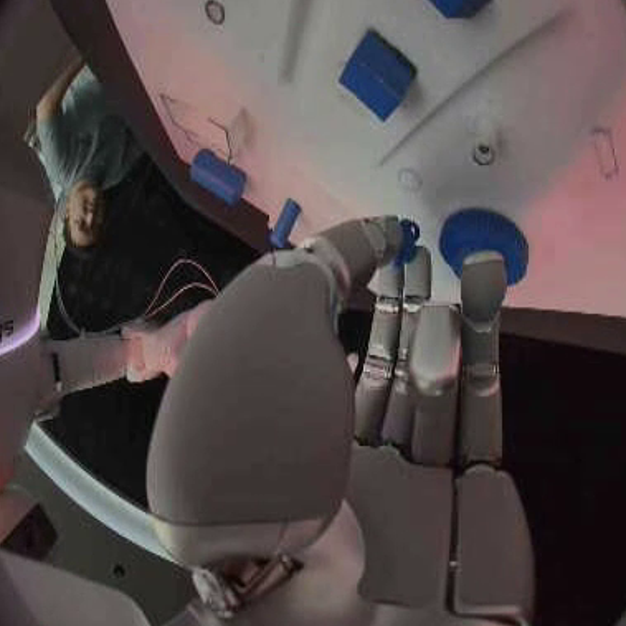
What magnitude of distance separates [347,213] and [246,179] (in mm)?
123

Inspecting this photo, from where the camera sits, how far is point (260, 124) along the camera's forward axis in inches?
5.46

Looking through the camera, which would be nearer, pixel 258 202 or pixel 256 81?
pixel 256 81

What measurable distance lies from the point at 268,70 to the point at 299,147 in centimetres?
5.5

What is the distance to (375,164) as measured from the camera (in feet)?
0.384

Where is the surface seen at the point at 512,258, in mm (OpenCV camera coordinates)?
(117, -26, 97)

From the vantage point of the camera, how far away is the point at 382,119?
6.6 centimetres

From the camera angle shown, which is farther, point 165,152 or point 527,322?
point 165,152

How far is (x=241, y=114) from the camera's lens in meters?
0.133

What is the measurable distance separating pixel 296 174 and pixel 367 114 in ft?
0.319

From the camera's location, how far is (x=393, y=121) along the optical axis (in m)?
0.081

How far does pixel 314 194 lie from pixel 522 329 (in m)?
0.250

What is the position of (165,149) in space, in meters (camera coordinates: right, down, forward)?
(-0.258, -0.224, 0.303)

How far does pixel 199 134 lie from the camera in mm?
151

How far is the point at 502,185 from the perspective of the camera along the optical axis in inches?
2.96

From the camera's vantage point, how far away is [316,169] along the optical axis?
154 millimetres

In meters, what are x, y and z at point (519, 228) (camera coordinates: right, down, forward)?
(0.113, -0.038, 0.087)

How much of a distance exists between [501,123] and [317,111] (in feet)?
0.298

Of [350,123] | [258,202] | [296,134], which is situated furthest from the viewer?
[258,202]

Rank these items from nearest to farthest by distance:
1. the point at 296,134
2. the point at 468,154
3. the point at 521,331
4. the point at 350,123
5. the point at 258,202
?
the point at 468,154
the point at 350,123
the point at 296,134
the point at 521,331
the point at 258,202

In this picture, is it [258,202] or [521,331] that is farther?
[258,202]

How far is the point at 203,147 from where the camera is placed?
201 mm
